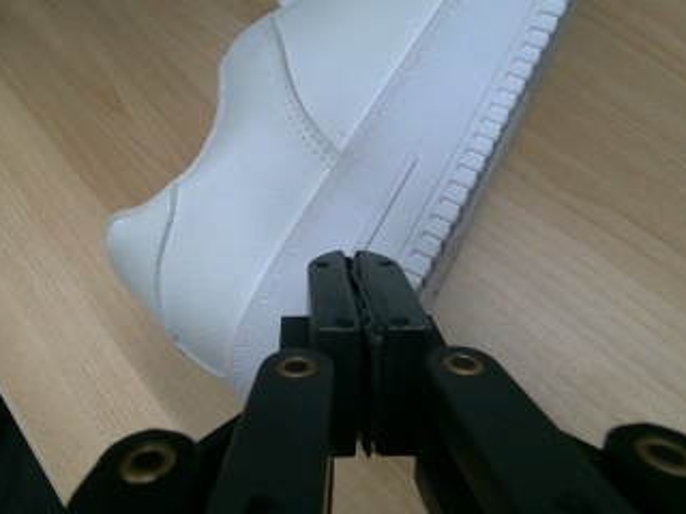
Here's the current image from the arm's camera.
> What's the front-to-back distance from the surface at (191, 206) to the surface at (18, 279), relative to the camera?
75 millimeters
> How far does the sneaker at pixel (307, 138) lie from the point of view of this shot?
129 millimeters
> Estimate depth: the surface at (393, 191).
121 millimeters
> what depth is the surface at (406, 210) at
119 millimeters
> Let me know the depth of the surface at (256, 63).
145 millimeters
